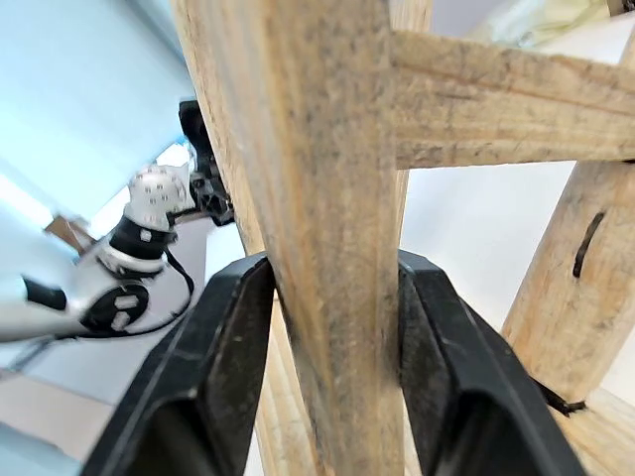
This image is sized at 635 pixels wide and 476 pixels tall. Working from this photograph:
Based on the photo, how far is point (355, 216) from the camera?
0.061 m

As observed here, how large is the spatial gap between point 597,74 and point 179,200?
0.344 meters

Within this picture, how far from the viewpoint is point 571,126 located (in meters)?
0.080

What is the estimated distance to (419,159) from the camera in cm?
6.9

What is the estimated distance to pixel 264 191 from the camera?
0.213 ft

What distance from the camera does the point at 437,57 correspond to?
0.062m

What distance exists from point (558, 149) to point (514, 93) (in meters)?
0.024

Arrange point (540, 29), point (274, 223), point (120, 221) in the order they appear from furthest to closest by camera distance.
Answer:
point (540, 29) → point (120, 221) → point (274, 223)

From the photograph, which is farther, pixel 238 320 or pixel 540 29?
pixel 540 29

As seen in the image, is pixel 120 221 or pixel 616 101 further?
pixel 120 221

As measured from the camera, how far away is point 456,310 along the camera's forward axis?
0.200 ft

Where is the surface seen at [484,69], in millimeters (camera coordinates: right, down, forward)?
(35, -39, 66)

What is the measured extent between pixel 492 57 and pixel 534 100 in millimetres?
17

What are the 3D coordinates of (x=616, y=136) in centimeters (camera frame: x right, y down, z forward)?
(8.6, -3.3, 8.6)

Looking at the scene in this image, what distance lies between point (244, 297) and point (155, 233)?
0.320 meters

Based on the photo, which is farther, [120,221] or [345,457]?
[120,221]

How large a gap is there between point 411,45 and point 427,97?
0.010m

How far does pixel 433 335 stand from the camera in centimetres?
5.7

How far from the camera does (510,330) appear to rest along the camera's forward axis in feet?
0.474

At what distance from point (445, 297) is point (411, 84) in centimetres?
4.5

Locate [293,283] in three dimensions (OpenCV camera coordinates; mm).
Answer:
(-6, 7, 67)

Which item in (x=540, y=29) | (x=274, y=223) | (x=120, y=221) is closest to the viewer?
(x=274, y=223)

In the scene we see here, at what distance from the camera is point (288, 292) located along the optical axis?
2.79 inches
